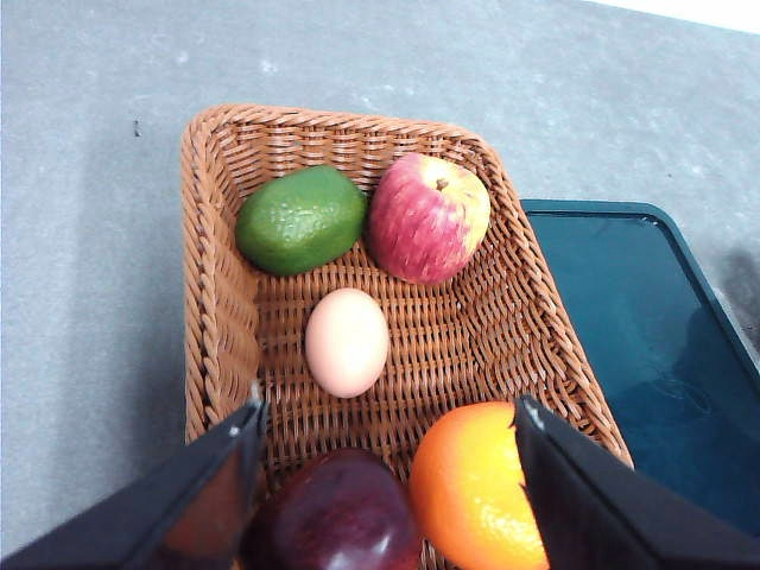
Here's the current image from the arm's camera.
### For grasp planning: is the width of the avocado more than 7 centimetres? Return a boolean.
False

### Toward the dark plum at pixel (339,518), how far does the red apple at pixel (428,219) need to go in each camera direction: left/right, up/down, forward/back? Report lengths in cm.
3.9 centimetres to the left; 12.3 centimetres down; 9.2 centimetres back.

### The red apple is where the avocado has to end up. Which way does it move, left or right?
Right.

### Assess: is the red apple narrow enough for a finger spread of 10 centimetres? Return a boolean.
True

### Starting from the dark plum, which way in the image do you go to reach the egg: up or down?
Up.

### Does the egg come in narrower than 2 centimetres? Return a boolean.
False

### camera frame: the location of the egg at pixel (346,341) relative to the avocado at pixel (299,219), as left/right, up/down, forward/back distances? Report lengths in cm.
2.6 centimetres to the right; 6.3 centimetres down; 1.6 centimetres back.

